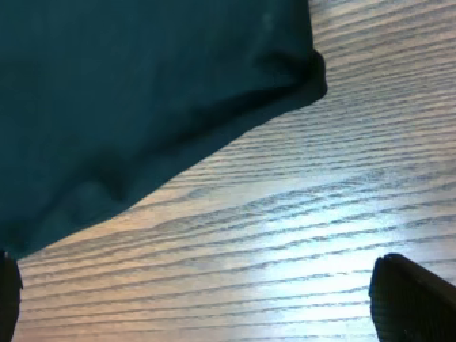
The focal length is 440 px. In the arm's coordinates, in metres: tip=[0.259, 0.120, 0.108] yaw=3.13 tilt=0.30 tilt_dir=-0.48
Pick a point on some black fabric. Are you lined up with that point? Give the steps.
Black fabric: at (37, 26)
Spot straight below the gripper: (263, 120)
Offset right in the picture ≈ -0.111 m
Offset up in the picture ≈ 0.040 m
Picture right, in the arm's axes = (cos(yaw), sin(yaw)) = (cos(3.13), sin(3.13)) = (-1.000, 0.012)
Picture up, in the arm's axes = (-sin(yaw), cos(yaw)) = (-0.012, -1.000)
Move = offset right * picture right + offset up * picture up = -0.111 * (-1.000, 0.012) + 0.040 * (-0.012, -1.000) = (0.111, -0.041) m
Goal = tip + move = (0.259, 0.120) + (0.111, -0.041) = (0.370, 0.079) m
Distance to move = sqrt(0.111^2 + (-0.041)^2) = 0.118 m
Lined up (within 0.02 m)? 0.118 >= 0.02, so no
